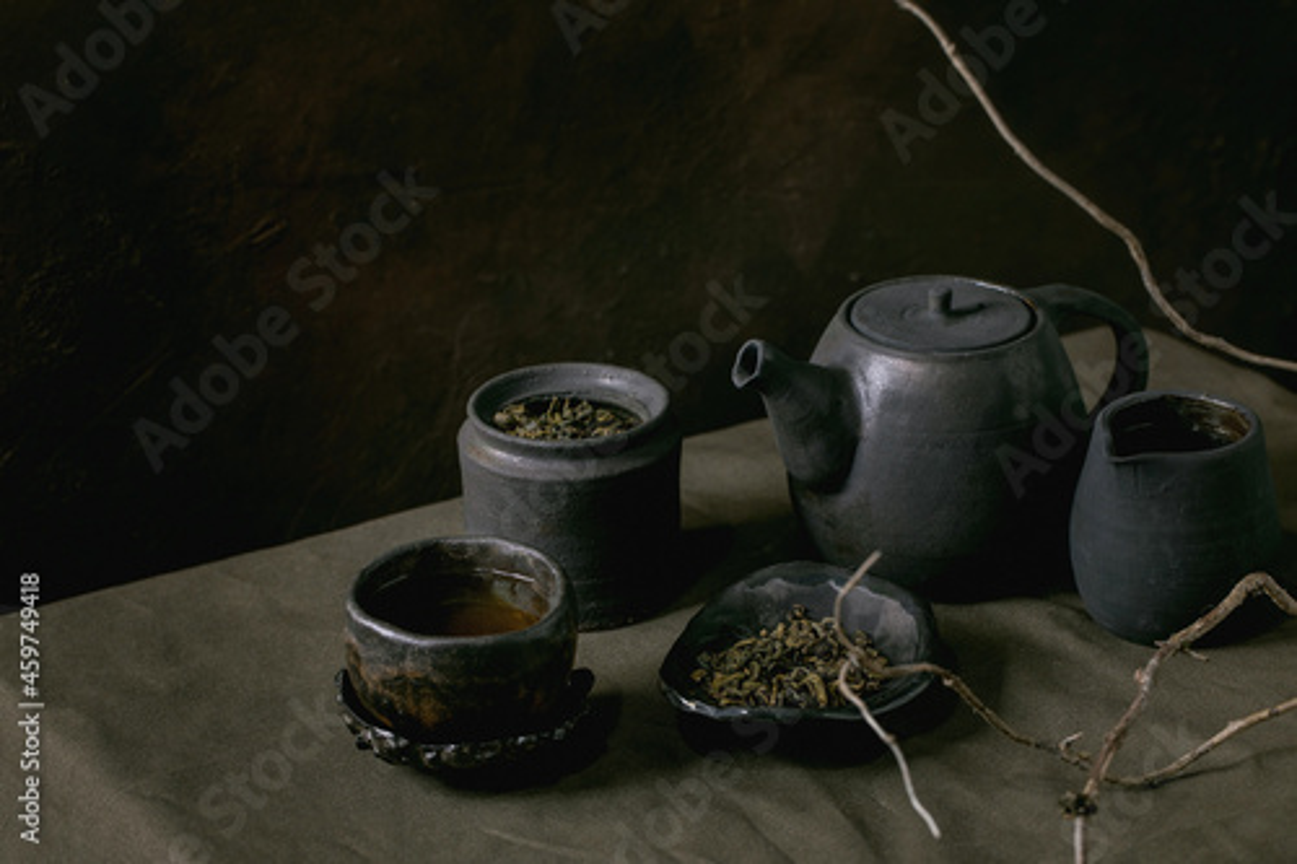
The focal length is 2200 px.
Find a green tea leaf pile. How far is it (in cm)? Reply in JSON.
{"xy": [787, 665], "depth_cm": 86.9}
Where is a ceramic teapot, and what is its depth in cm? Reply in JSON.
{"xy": [940, 426], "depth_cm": 90.4}
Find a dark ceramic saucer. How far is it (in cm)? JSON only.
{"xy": [818, 598], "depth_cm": 91.5}
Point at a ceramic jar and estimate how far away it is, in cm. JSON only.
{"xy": [582, 486], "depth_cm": 90.4}
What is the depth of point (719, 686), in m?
0.861
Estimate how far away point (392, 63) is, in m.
1.086
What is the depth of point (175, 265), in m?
1.066
